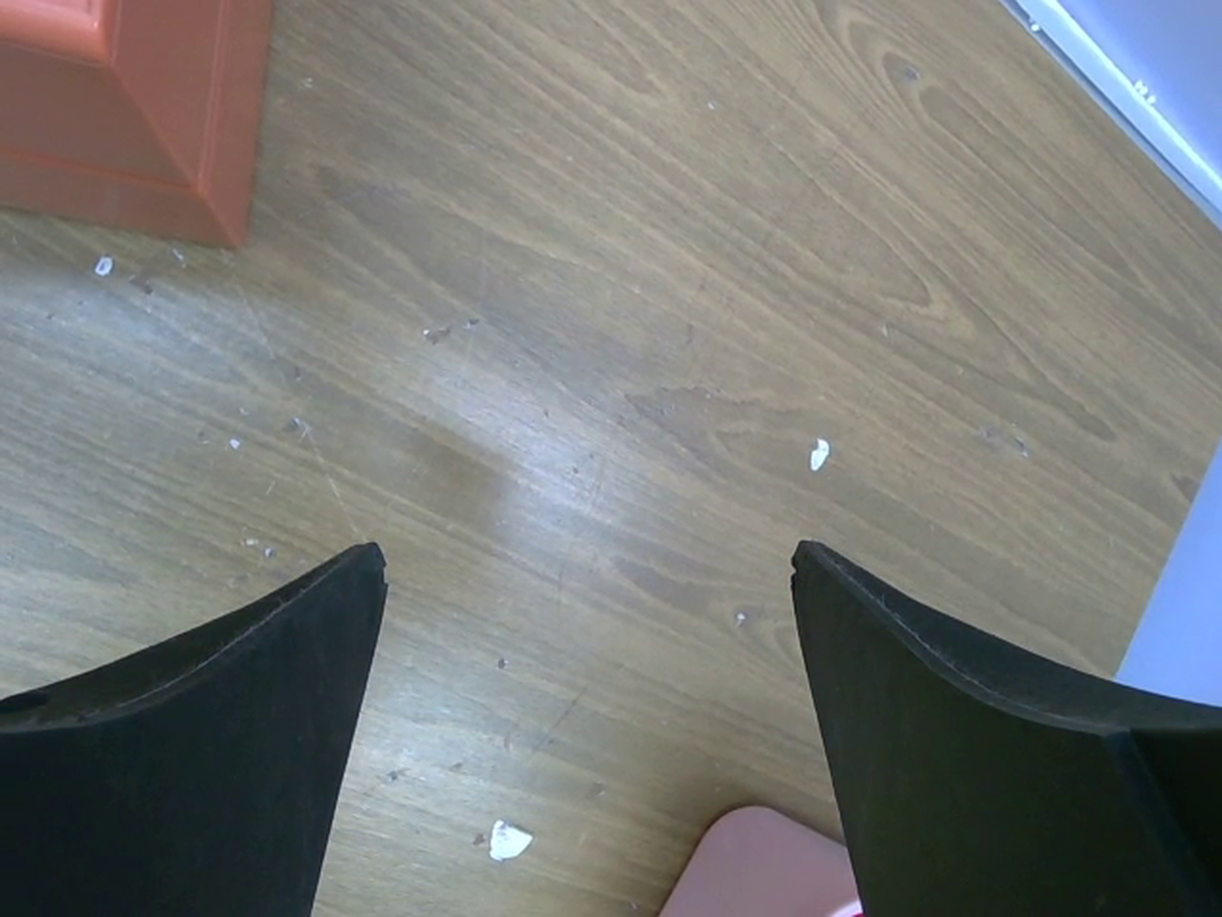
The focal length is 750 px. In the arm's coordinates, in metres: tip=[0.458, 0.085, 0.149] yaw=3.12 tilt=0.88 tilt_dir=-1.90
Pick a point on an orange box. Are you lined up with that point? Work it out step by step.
Orange box: pixel (128, 96)
Where the gripper would land if lowered straight down: (475, 503)
Offset right in the image ≈ -0.076 m
Offset up in the image ≈ 0.079 m
Image right, in the arm's axes = (cos(yaw), sin(yaw)) = (cos(3.12), sin(3.12)) = (-1.000, 0.022)
Image up, in the arm's axes = (-sin(yaw), cos(yaw)) = (-0.022, -1.000)
Move = offset right · image right + offset up · image up = -0.076 · (-1.000, 0.022) + 0.079 · (-0.022, -1.000) = (0.074, -0.081) m
Goal = tip + move = (0.458, 0.085) + (0.074, -0.081) = (0.532, 0.004) m
Distance to move = √(0.074² + (-0.081)²) = 0.110 m
Lined up (within 0.02 m)? 0.110 ≥ 0.02, so no
